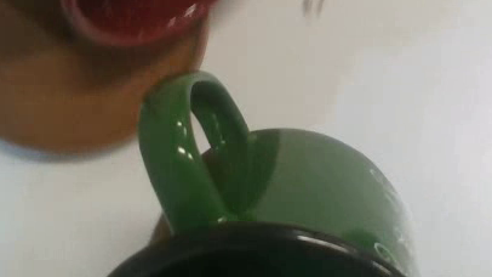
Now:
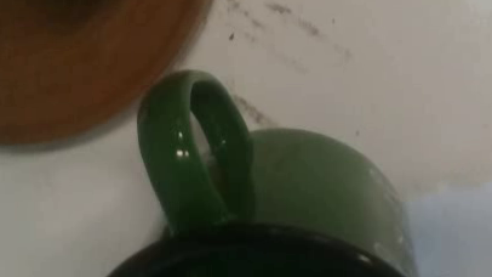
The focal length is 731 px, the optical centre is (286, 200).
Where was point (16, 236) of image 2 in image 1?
[18, 206]
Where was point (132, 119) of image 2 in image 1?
[121, 148]
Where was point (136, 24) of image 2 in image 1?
[141, 91]
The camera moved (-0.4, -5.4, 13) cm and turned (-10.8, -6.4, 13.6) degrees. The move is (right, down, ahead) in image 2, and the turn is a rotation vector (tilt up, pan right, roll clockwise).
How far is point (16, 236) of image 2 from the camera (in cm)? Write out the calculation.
In image 1: (18, 206)
Lens distortion: small
With the camera's turn undone = (18, 206) rotated by (10.8, 6.4, -13.6) degrees = (98, 122)
Parallax in y = 122 - 236 = -114 px
Pixels from centre = 122 - 200 = -78 px
Depth = (focal length · move down - pixels from centre · move ahead) / parallax = (731 · (-5.4) - (-78) · 13) / (-114) = (-3947.4 - (-1014)) / (-114) = -2933.4 / (-114) = 25.7 cm
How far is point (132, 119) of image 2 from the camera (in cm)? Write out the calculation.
In image 1: (121, 148)
Lens distortion: small
With the camera's turn undone = (121, 148) rotated by (10.8, 6.4, -13.6) degrees = (177, 41)
Parallax in y = 41 - 119 = -78 px
Pixels from centre = 41 - 200 = -159 px
Depth = (focal length · move down - pixels from centre · move ahead) / parallax = (731 · (-5.4) - (-159) · 13) / (-78) = (-3947.4 - (-2067)) / (-78) = -1880.4 / (-78) = 24.1 cm
